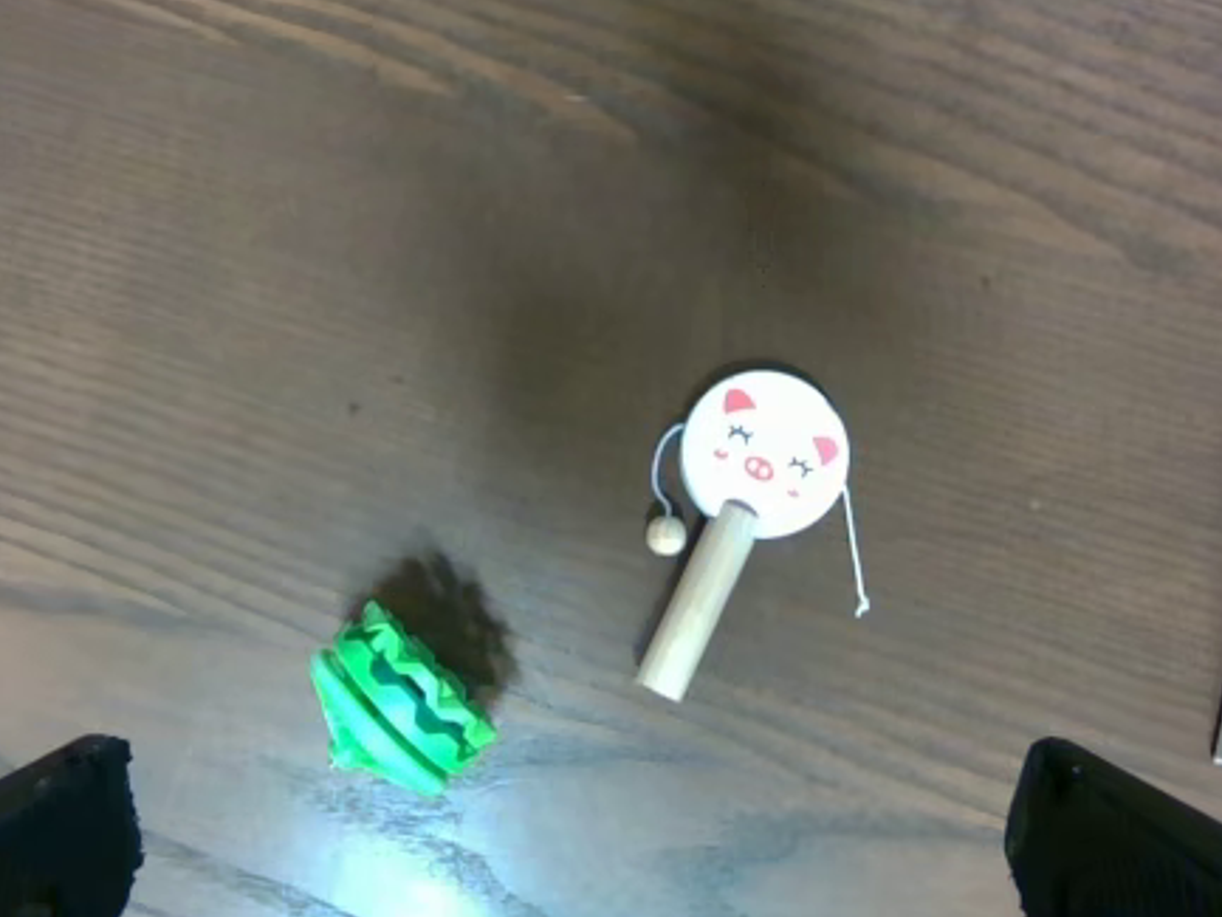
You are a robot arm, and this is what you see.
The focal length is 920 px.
Do you know how wide the small green toy is? Roughly is fine. -> Roughly 46 millimetres.
What distance is the pig-face rattle drum from the camera at? Roughly is fine. -> Roughly 275 millimetres.
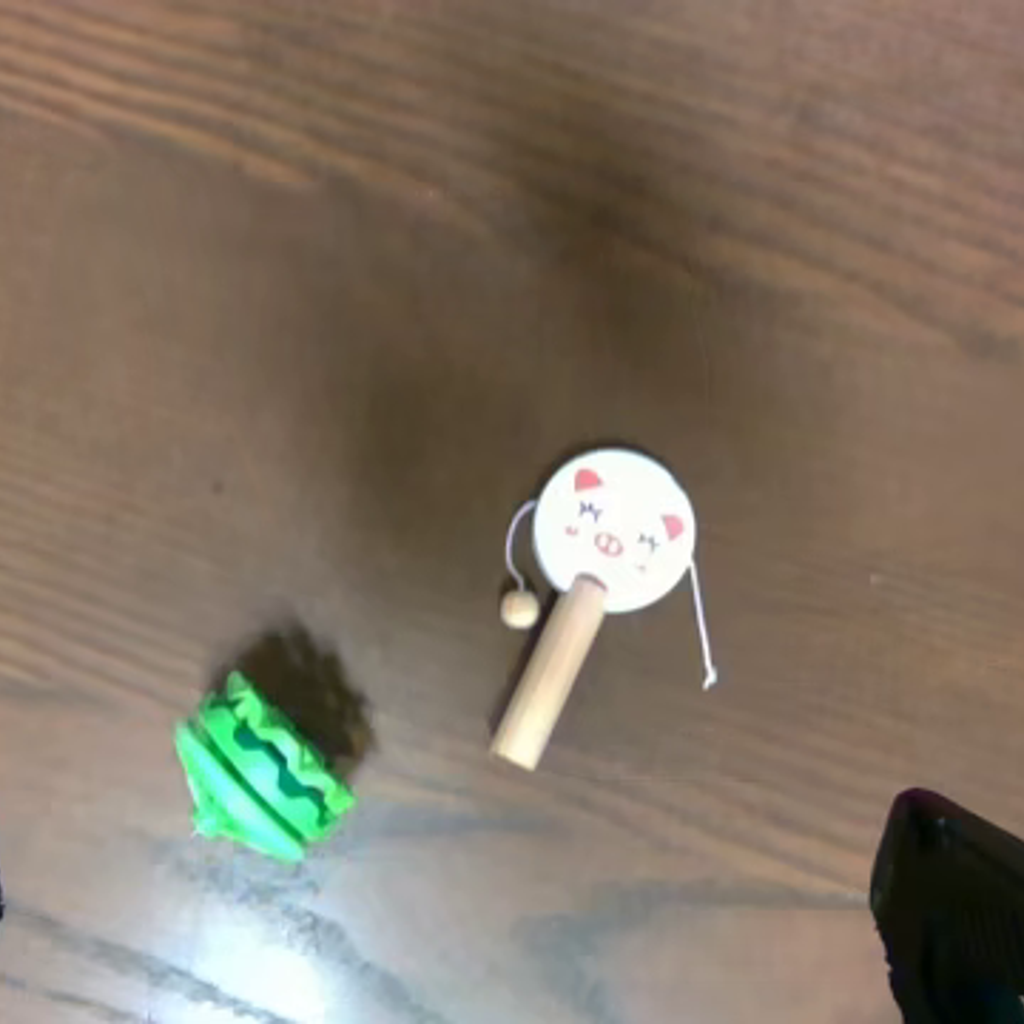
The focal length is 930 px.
What distance is the small green toy from the camera at? Roughly is fine. -> Roughly 240 millimetres.
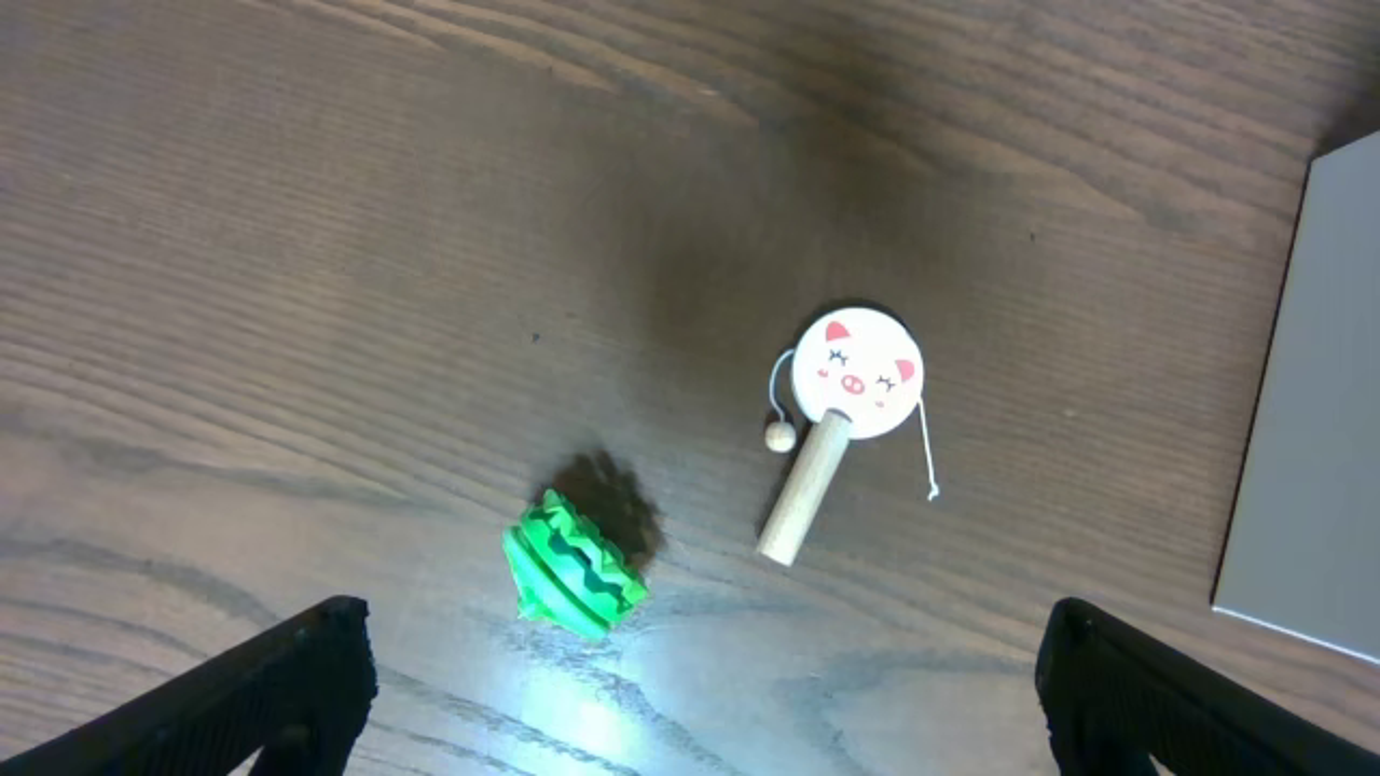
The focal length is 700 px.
What distance is the pig-face rattle drum from the camera at? Roughly is fine. -> Roughly 268 millimetres.
